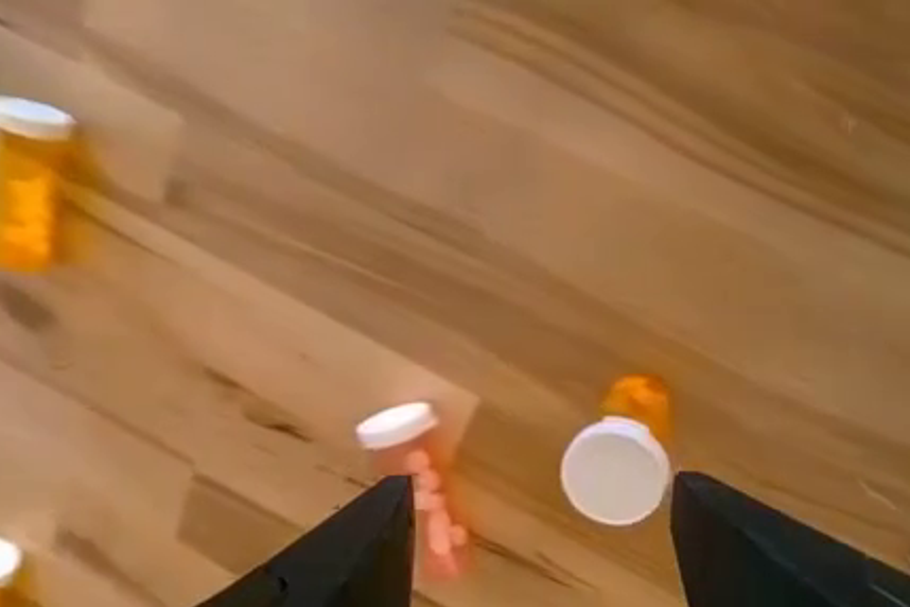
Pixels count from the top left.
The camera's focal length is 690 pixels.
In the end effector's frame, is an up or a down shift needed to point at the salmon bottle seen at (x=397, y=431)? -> down
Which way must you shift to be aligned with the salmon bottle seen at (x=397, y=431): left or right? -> left
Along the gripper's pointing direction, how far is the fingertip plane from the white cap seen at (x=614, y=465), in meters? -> 0.060 m
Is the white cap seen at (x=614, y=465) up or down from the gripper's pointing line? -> down
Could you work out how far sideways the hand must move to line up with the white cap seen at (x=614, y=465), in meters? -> 0.021 m right
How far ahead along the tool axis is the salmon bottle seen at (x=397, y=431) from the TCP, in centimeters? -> 12.2 cm
